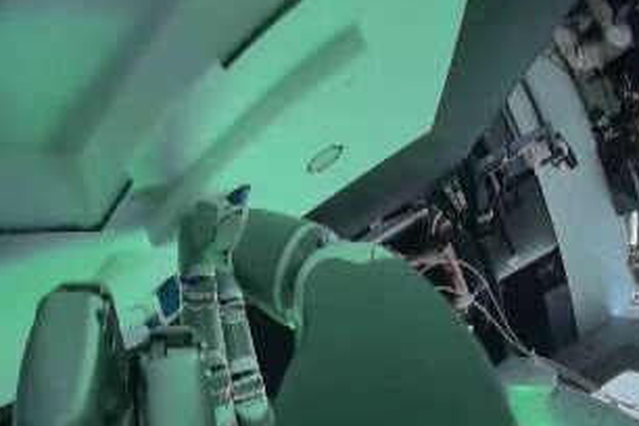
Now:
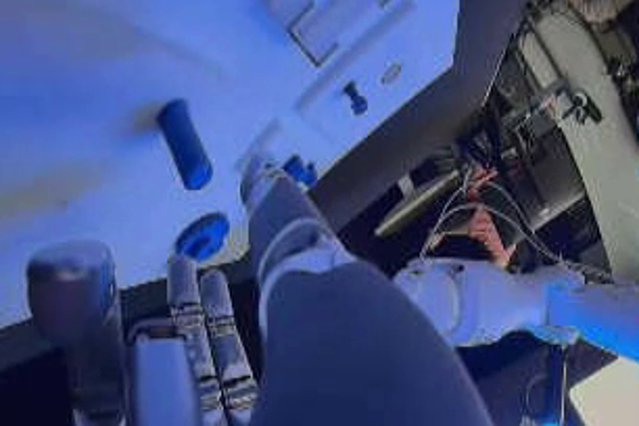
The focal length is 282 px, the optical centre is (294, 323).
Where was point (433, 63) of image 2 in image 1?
[401, 130]
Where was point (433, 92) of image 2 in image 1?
[400, 159]
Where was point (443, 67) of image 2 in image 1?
[417, 133]
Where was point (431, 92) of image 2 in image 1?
[397, 159]
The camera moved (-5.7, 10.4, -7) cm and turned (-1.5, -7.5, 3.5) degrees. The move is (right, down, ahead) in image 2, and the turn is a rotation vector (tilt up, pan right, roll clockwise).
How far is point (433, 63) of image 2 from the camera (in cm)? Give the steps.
Match in image 1: (401, 130)
Lens distortion: too large to triangulate
Estimated depth ≈ 23.1 cm
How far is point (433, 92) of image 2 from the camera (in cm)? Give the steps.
Match in image 1: (400, 159)
Lens distortion: too large to triangulate
Estimated depth ≈ 30.3 cm
